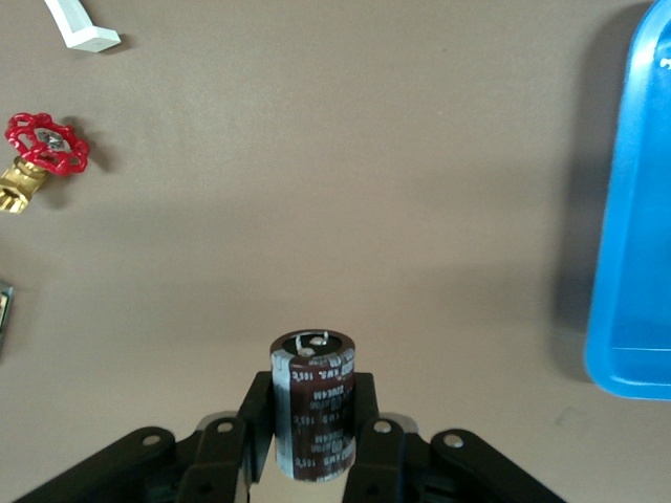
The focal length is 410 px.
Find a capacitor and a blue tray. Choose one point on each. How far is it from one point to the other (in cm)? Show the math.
Capacitor: at (312, 402), depth ≈ 13.4 cm
Blue tray: at (629, 263), depth ≈ 29.0 cm
Offset across the image ≈ 22.2 cm
Depth offset = 29.0 − 13.4 = 15.6 cm
Distance = √(offset across the image² + depth offset²) = √(22.2² + 15.6²) = 27.1 cm
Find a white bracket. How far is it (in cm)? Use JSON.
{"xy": [83, 29], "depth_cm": 26.9}
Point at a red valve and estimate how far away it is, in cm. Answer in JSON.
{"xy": [45, 147], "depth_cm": 27.8}
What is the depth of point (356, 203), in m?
0.303
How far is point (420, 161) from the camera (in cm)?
29.0
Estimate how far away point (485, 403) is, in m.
0.337
